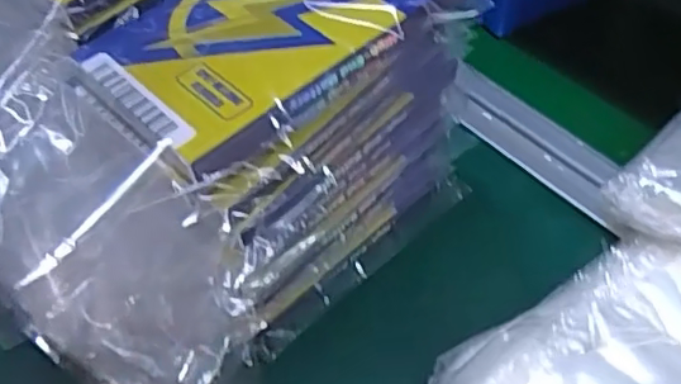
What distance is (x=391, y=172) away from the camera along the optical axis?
344 millimetres

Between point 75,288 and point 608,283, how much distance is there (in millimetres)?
227

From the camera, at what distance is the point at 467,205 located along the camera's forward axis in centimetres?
38.8

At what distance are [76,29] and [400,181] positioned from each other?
159 millimetres

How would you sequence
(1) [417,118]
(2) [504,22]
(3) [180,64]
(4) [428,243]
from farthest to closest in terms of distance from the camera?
(2) [504,22] > (4) [428,243] > (1) [417,118] > (3) [180,64]

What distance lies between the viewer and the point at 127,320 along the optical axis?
283 mm

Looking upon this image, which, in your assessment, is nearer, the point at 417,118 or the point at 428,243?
the point at 417,118

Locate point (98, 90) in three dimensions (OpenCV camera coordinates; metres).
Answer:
(-0.085, -0.037, 0.266)

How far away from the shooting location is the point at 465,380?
0.28 meters

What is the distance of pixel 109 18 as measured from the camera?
282mm

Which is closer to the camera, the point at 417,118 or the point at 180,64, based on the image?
the point at 180,64

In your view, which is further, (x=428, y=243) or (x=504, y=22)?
(x=504, y=22)

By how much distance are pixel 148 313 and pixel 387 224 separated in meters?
0.14

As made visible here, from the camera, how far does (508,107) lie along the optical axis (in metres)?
0.42

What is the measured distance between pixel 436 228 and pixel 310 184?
119mm

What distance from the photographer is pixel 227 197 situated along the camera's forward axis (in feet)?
0.83

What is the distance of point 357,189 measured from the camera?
0.33 metres

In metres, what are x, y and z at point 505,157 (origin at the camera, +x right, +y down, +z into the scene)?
(0.091, -0.019, 0.398)

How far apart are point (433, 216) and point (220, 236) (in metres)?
0.15

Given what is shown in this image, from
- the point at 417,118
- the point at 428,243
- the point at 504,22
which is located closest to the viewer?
the point at 417,118

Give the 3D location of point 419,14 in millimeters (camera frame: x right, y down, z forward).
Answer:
(31, -68, 274)

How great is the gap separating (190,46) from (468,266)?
185mm

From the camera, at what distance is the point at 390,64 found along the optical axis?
0.28 meters
